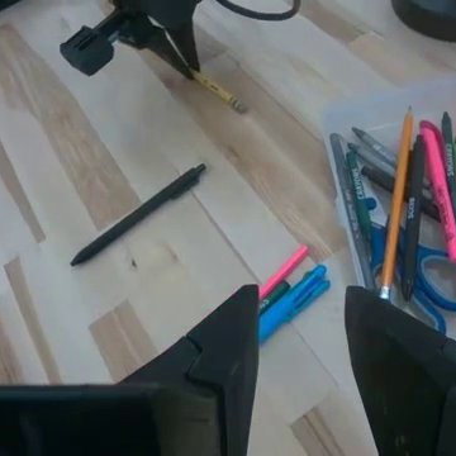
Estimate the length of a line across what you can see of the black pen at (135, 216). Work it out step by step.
Real size ≈ 14.4 cm
Edges: (71, 263), (205, 167)
Apparent size = √((205 − 71)² + (263 − 167)²) = 165 px
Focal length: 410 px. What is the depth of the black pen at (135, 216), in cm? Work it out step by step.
Distance from the camera = focal length × real size ÷ apparent size = 410 × 14.4 ÷ 165 = 35.8 cm
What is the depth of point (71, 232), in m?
0.37
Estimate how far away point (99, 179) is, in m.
0.40
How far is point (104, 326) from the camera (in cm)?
32.9
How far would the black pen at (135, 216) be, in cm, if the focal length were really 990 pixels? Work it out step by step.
Distance from the camera = focal length × real size ÷ apparent size = 990 × 14.4 ÷ 165 = 86.4 cm
